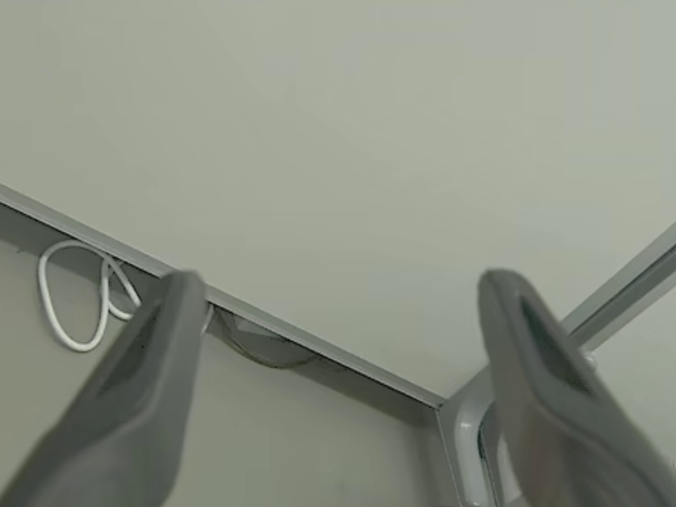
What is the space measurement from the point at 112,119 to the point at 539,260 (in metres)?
0.472

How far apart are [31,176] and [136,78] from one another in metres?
0.156

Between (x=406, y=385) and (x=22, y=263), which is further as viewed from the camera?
(x=406, y=385)

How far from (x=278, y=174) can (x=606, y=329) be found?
0.448m

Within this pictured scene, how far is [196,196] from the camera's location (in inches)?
29.84

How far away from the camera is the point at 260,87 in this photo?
690 millimetres

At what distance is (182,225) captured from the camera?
2.554ft

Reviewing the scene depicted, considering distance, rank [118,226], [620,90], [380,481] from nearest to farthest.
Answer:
[620,90], [118,226], [380,481]

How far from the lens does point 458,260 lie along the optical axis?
81.8 cm

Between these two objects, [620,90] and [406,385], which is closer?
[620,90]

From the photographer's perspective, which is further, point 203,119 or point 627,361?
point 627,361

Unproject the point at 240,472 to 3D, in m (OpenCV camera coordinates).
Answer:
(-0.099, 0.226, 0.773)

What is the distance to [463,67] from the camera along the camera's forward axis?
2.238 feet

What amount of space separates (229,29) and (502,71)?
0.829ft

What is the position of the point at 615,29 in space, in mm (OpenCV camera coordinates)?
(255, -205, 664)

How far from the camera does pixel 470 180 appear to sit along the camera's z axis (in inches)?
29.82

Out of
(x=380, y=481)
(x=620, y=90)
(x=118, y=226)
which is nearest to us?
(x=620, y=90)

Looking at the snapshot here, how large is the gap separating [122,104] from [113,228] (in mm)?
143

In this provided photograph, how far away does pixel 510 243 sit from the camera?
31.85 inches

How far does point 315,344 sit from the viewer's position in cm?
88.6

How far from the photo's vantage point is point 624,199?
0.779 meters

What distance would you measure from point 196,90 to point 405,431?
1.775 ft

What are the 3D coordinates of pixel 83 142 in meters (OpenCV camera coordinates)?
(-0.242, -0.106, 0.717)
